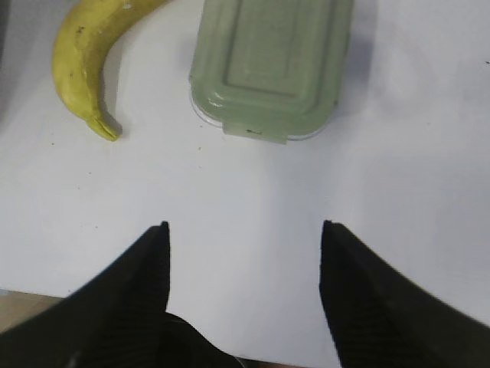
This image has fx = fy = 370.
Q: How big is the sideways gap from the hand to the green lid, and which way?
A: right: 0.7 inches
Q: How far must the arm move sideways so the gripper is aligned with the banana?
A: left: 4.5 inches
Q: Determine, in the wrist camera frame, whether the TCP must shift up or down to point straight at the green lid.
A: up
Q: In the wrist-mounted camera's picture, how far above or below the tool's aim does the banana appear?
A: up: 2.0 inches
